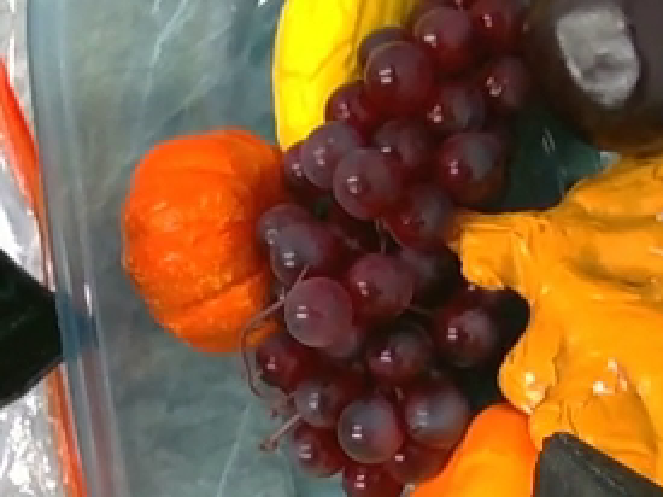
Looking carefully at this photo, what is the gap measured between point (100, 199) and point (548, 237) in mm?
229

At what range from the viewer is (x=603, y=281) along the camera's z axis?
273mm

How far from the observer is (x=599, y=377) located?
0.252 m

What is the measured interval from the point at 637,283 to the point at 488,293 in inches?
1.69

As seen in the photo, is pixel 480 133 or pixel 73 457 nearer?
pixel 480 133

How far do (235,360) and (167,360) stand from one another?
3.6cm

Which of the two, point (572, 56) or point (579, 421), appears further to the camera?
point (572, 56)

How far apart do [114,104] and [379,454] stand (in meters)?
0.230

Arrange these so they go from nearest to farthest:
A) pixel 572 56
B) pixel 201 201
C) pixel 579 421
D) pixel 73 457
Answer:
pixel 579 421 → pixel 572 56 → pixel 201 201 → pixel 73 457

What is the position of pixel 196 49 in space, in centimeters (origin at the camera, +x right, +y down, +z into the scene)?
(-5.9, -8.5, 41.7)

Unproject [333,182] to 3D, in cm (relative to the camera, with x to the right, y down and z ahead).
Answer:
(0.0, -1.9, 28.2)

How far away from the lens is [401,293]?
11.24 inches

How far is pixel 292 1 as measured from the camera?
1.090ft

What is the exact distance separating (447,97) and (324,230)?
55 millimetres

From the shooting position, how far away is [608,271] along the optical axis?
278 millimetres

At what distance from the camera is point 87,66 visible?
17.59 inches

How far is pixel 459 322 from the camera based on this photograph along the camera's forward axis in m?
0.287

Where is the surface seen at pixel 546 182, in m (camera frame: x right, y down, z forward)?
(0.073, -0.022, 0.332)

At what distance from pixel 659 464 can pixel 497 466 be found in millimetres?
42

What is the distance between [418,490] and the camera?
11.56 inches

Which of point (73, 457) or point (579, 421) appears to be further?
point (73, 457)

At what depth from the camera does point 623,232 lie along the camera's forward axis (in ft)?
0.929

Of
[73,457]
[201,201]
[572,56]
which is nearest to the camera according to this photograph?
[572,56]
